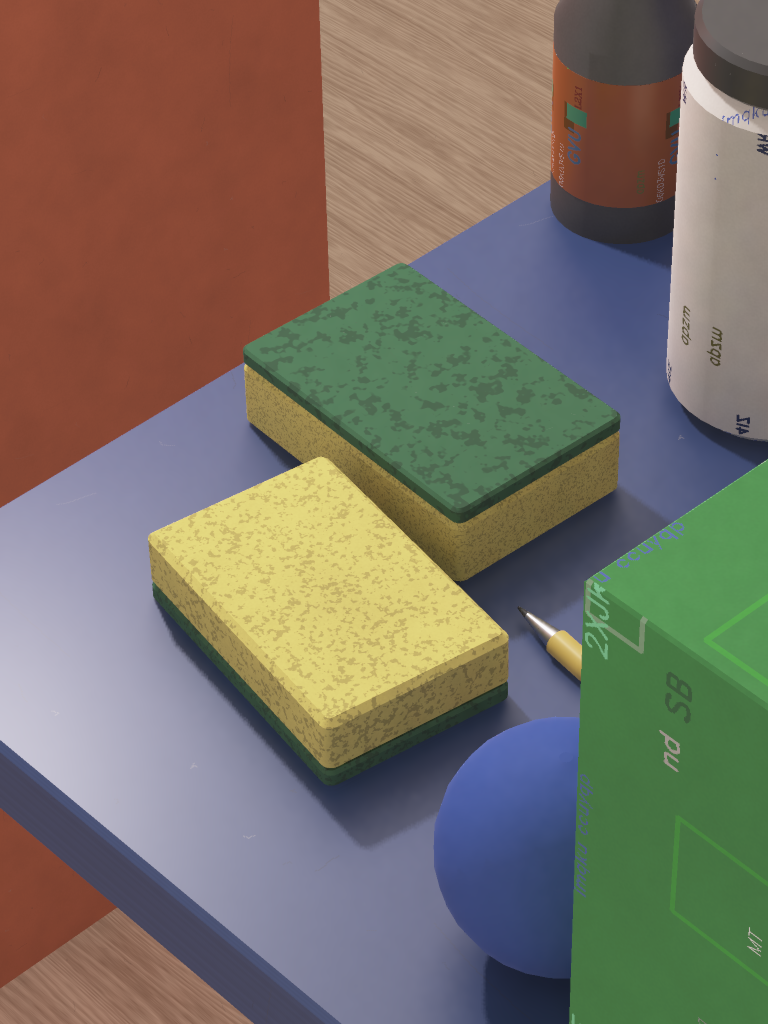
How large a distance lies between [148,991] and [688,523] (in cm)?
110.9

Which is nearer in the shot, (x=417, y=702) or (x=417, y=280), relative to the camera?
(x=417, y=702)

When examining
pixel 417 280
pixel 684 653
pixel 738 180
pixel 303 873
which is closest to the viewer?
pixel 684 653

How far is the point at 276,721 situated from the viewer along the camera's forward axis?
2.928 ft

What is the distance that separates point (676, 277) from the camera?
0.967 meters

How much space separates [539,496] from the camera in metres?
0.942

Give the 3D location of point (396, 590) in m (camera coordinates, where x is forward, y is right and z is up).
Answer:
(0.902, 0.004, -0.022)

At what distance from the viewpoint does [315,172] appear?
5.185 feet

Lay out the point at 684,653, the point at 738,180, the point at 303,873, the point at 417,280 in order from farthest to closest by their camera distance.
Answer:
the point at 417,280, the point at 738,180, the point at 303,873, the point at 684,653

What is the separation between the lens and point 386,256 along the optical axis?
7.252ft

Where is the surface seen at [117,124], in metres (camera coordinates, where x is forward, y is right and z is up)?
(1.462, -0.122, 0.177)

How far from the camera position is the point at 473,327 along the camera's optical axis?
98.1 centimetres

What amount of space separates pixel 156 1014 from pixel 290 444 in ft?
2.626

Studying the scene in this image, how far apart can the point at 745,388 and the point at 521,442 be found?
0.075 metres

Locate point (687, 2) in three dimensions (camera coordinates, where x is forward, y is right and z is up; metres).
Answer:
(1.019, 0.097, 0.162)

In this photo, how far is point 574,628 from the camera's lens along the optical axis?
0.926 meters

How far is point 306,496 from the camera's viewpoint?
932 mm

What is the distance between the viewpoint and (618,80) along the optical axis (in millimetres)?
1017

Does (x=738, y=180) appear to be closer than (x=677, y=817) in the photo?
No

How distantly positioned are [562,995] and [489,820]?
61mm

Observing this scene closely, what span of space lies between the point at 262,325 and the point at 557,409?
671 mm

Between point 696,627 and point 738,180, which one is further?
point 738,180

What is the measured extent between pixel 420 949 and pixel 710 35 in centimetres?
27.2
